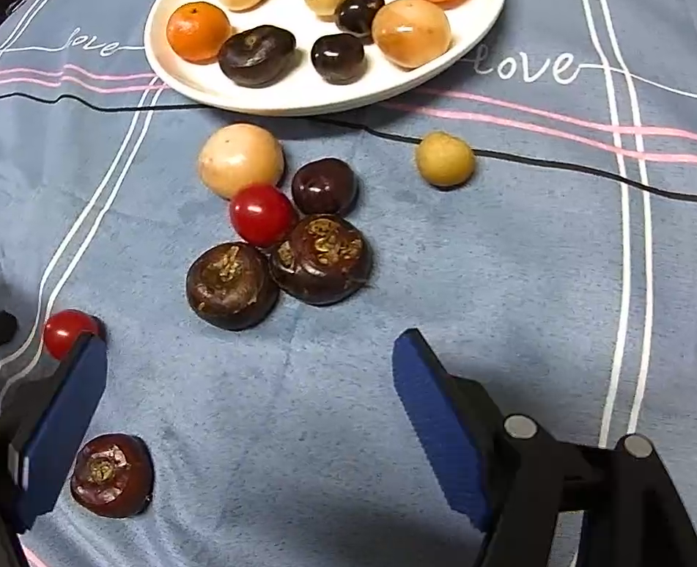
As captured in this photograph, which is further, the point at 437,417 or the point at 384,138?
the point at 384,138

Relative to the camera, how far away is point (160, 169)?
259 millimetres

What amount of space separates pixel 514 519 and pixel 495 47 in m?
0.259

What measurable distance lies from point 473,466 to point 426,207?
0.505ft

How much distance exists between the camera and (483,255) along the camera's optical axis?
0.199 meters

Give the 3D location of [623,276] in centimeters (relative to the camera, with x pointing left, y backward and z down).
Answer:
(-12.6, -17.8, 0.2)

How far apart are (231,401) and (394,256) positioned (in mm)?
99

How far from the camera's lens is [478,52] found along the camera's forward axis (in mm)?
241

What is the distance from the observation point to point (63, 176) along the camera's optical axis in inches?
10.63

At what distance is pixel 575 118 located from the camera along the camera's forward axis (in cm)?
21.0

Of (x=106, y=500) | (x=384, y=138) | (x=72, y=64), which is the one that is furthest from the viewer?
(x=72, y=64)

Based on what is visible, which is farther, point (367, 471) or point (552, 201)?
point (552, 201)

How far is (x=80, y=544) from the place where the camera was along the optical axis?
17.1 centimetres

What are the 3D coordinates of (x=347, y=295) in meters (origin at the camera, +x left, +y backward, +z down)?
(0.001, -0.204, 0.006)

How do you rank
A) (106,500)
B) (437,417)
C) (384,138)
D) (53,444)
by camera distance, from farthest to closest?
1. (384,138)
2. (106,500)
3. (437,417)
4. (53,444)

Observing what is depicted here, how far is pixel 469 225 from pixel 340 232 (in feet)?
0.201

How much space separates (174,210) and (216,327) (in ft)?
0.274

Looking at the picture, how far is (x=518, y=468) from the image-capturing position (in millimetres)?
73

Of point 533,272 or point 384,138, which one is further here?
point 384,138

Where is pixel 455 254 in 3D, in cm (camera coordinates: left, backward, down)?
(-4.9, -20.2, -1.2)

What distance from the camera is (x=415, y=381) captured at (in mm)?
110

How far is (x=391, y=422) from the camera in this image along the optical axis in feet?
0.594

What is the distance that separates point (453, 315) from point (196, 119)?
201mm
